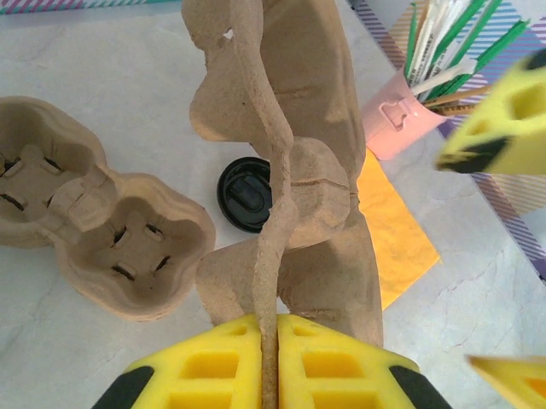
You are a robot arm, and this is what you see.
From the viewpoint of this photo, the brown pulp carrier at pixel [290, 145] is 4.0 in away.
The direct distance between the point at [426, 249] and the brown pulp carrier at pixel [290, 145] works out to 17.4 in.
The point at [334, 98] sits 6.4 in from the camera.
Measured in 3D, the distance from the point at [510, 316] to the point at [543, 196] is 9.0 in.
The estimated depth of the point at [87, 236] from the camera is 10.1 in.
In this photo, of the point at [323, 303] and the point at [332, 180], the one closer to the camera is the point at [332, 180].
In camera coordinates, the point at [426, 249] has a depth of 18.7 in.
